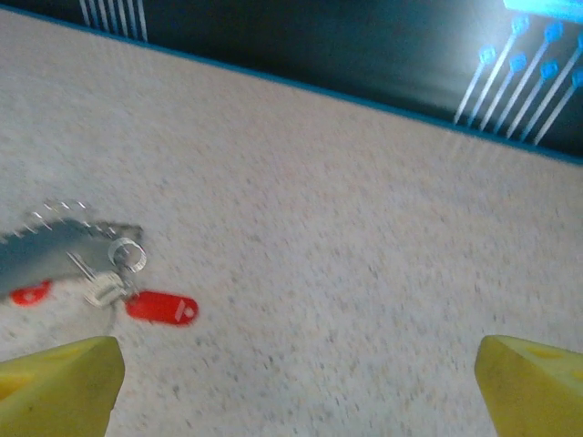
the spot at pixel <104, 247> distance from lens (m) = 0.271
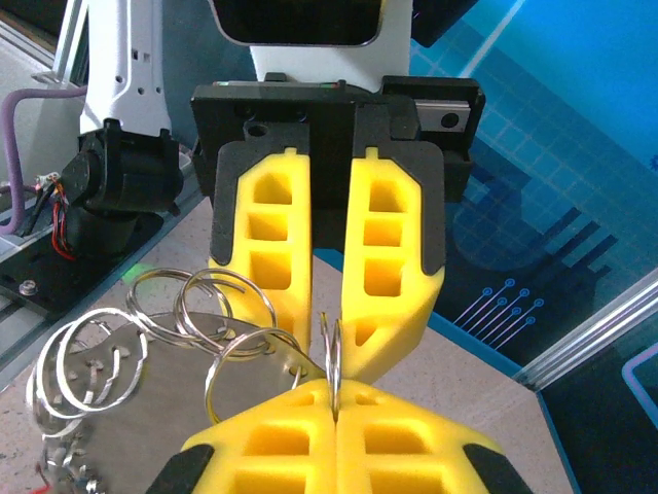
the spot at pixel <188, 418> distance from lens (m) = 0.093
